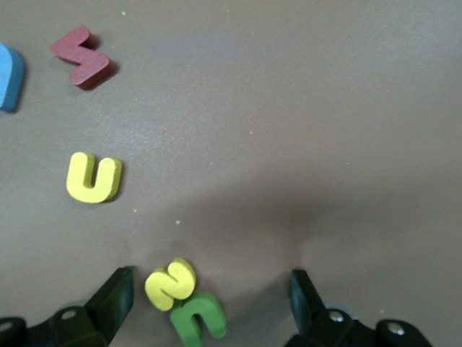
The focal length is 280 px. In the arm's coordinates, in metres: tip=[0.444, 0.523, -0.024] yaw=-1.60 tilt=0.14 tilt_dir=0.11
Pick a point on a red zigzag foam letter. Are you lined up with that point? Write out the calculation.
Red zigzag foam letter: at (71, 48)
Spot straight below the gripper: (214, 276)
Gap right in the image: about -0.069 m
Gap up in the image: about 0.122 m
Image right, in the arm's axes = (cos(yaw), sin(yaw)) = (cos(-1.60), sin(-1.60)) = (-0.029, -1.000)
Image up, in the arm's axes = (-sin(yaw), cos(yaw)) = (1.000, -0.029)
Move = gap right * image right + gap up * image up = -0.069 * (-0.029, -1.000) + 0.122 * (1.000, -0.029) = (0.124, 0.065) m
New position = tip + move = (0.444, 0.523) + (0.124, 0.065) = (0.568, 0.588) m
Length of the move = sqrt(0.124^2 + 0.065^2) = 0.140 m
Lined up (within 0.02 m)? 0.140 >= 0.02, so no
